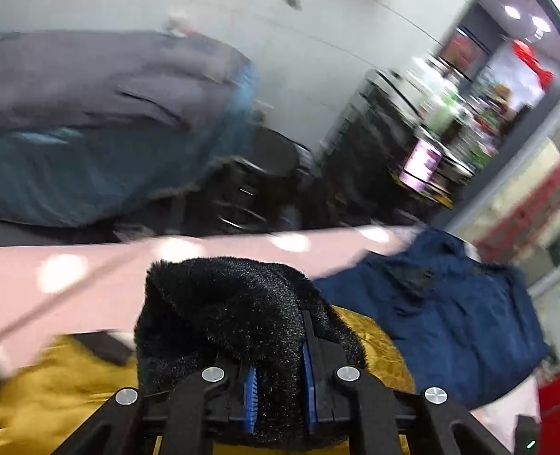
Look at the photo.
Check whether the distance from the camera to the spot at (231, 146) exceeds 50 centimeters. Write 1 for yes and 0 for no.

1

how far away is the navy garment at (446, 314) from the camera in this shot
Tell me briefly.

Estimated at 42.9 centimeters.

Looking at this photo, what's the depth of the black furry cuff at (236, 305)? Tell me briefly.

Approximately 9.1 centimeters.

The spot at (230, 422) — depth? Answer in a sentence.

I'd say 6.0 centimeters.

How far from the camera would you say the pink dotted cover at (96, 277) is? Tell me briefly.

Looks like 35.0 centimeters.

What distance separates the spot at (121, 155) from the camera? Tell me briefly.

69.3 centimeters from the camera.

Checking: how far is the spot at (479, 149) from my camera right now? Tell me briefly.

89.2 centimeters or so.

